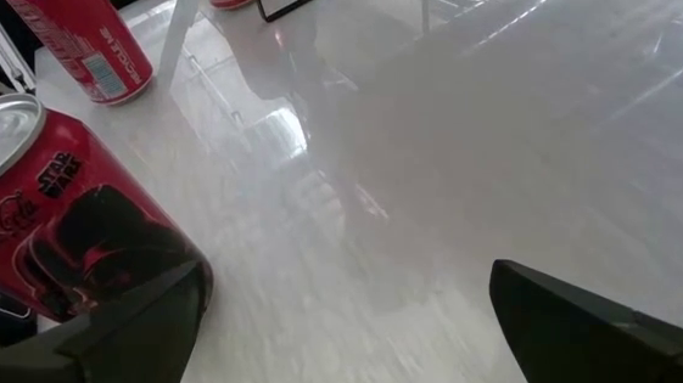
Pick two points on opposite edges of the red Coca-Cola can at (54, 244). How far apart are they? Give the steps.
Physical size: about 6.2 cm
Endpoints: (25, 303), (103, 147)
Apparent size = sqrt((103 - 25)^2 + (303 - 147)^2) = 174 px
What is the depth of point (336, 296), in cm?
19.7
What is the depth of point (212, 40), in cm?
39.9
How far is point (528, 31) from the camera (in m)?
0.281
